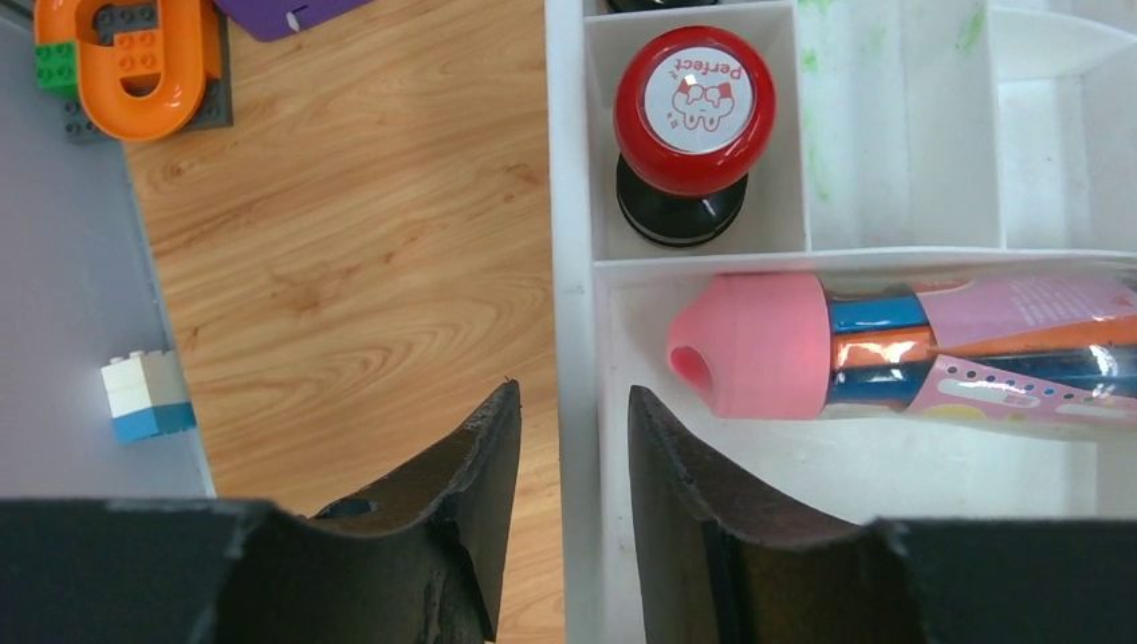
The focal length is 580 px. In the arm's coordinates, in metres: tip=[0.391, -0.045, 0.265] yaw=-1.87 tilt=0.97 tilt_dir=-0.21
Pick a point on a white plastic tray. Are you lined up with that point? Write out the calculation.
White plastic tray: pixel (949, 157)
Going straight down, the gripper lands at: (572, 394)
Offset right in the picture ≈ 0.107 m
Offset up in the picture ≈ 0.070 m
Picture right, in the arm's axes = (cos(yaw), sin(yaw)) = (cos(-1.87), sin(-1.87)) = (-0.295, -0.956)
Picture up, in the arm's axes = (-sin(yaw), cos(yaw)) = (0.956, -0.295)
Move = offset right × picture right + offset up × picture up = 0.107 × (-0.295, -0.956) + 0.070 × (0.956, -0.295) = (0.035, -0.123) m
Target = tip + move = (0.391, -0.045) + (0.035, -0.123) = (0.426, -0.168) m
Distance to move = √(0.035² + (-0.123)²) = 0.128 m
Lined up (within 0.02 m)? 0.128 ≥ 0.02, so no
